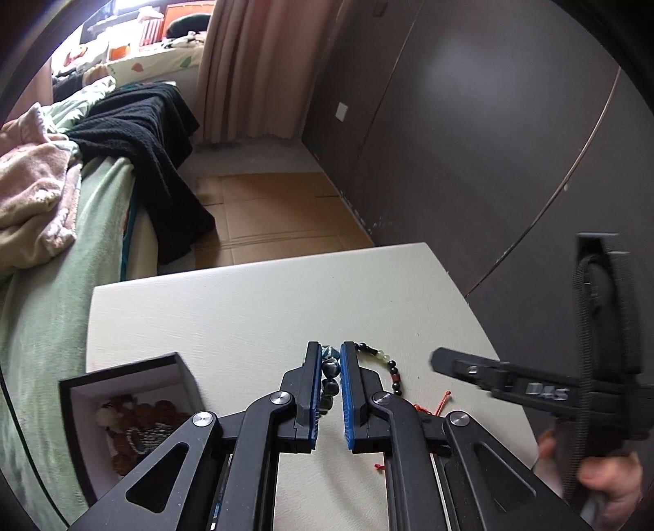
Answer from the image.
What's the distance from my viewpoint to the black blanket at 151,155?
A) 222 mm B) 403 mm
B
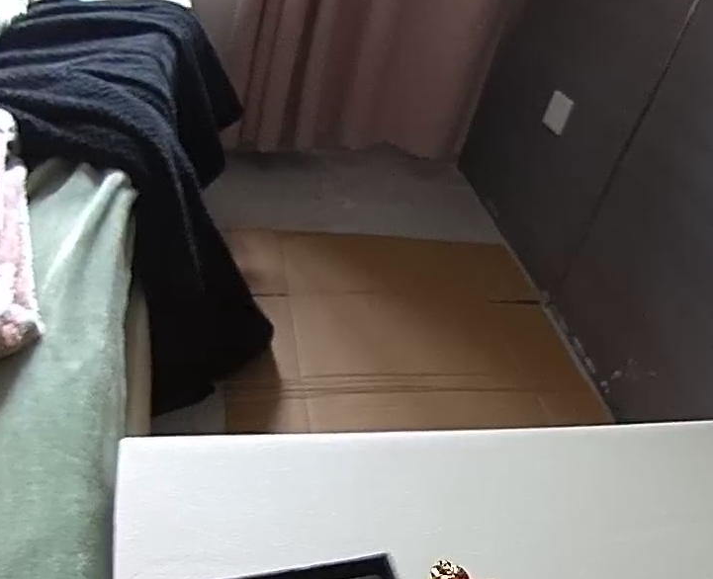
What's the distance from my viewpoint to pixel 508,160?
A) 645 mm B) 1497 mm C) 423 mm D) 982 mm
B
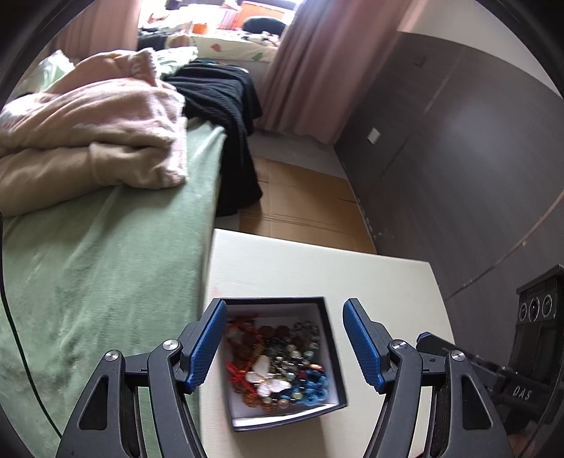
What's the distance from my viewpoint to the white table at 300,268?
A) 181 mm B) 749 mm C) 467 mm D) 291 mm
D
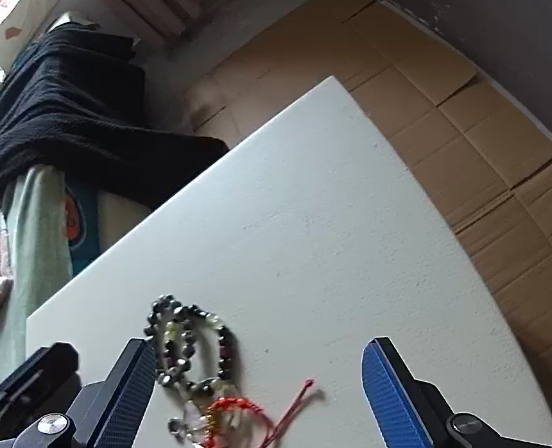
What's the distance from my viewpoint to pixel 395,162?
A) 156 mm B) 232 mm C) 105 mm D) 344 mm
B
